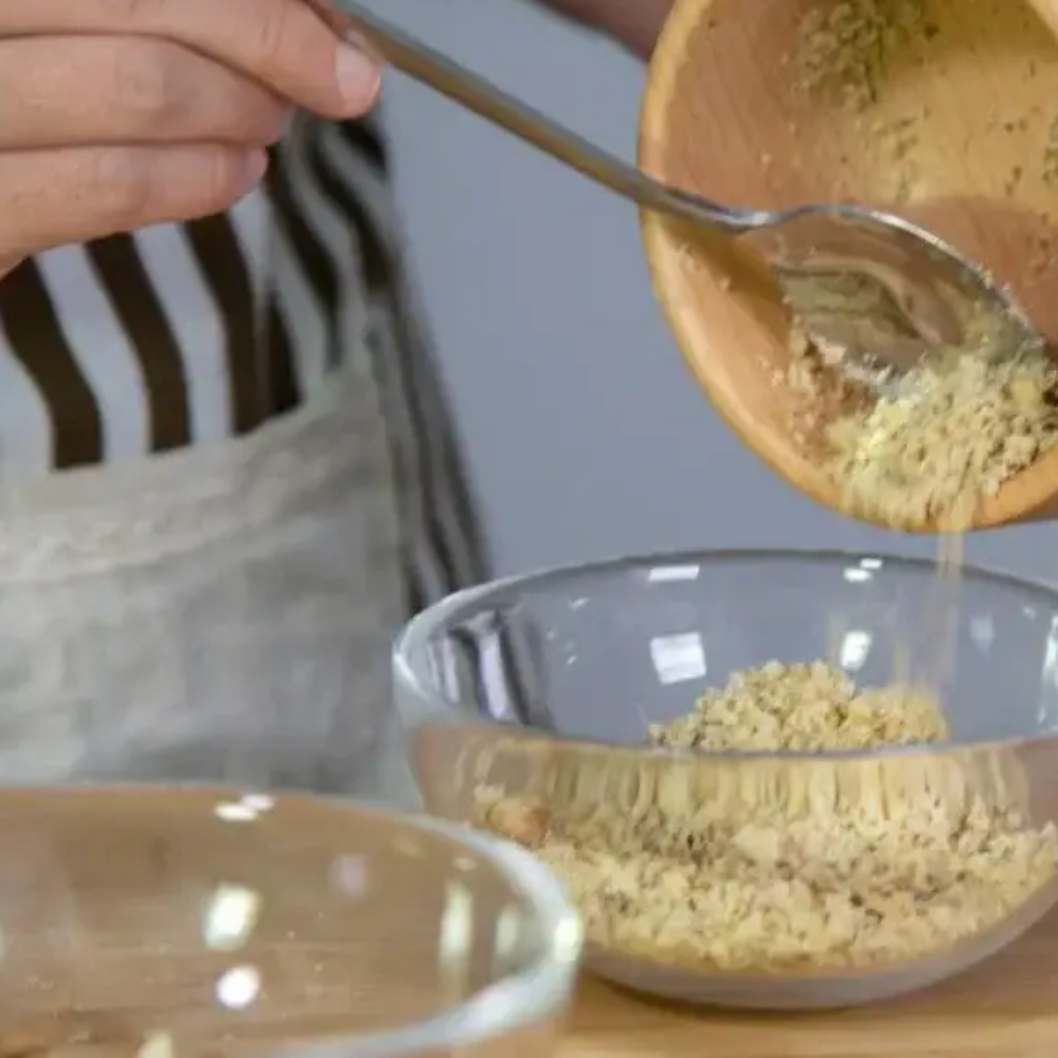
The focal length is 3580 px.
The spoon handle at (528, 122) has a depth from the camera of 74 cm.
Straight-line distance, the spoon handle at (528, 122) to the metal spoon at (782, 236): 7 cm.
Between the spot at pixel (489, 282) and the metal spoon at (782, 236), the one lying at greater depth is the spot at pixel (489, 282).
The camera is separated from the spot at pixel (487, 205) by 109 cm.
